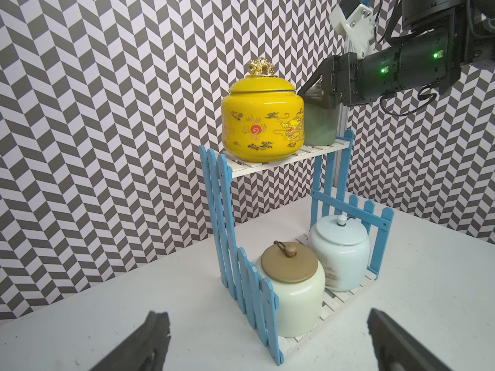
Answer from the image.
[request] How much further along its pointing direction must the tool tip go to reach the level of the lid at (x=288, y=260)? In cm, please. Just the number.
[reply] 21.3
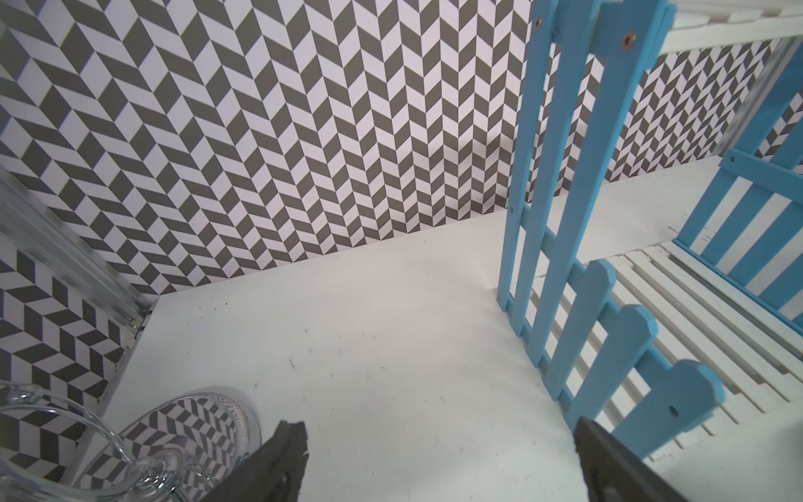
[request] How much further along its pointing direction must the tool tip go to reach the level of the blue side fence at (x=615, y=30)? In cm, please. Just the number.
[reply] 11.5
